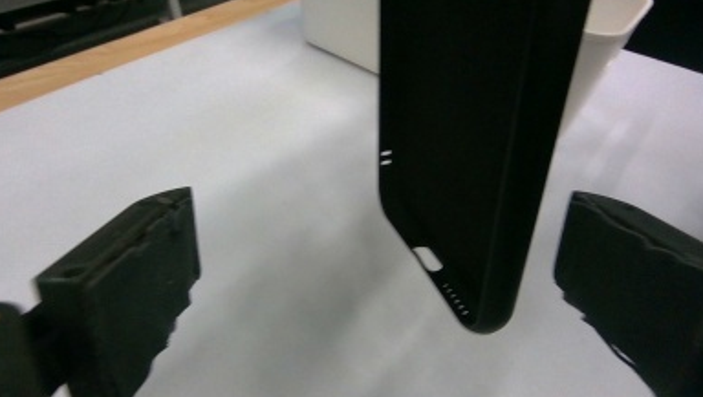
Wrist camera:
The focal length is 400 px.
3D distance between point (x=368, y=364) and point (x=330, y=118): 197 mm
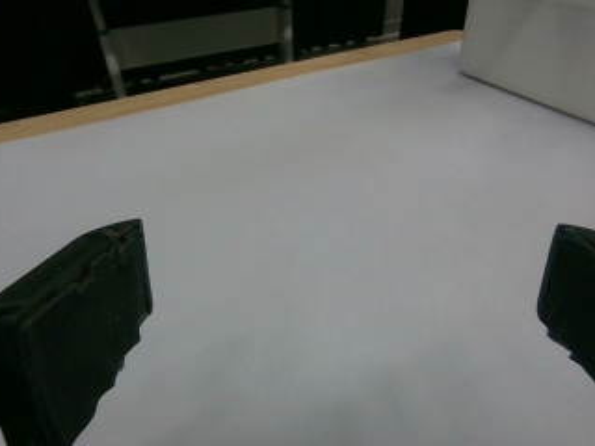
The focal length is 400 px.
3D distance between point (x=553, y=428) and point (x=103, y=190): 293 mm
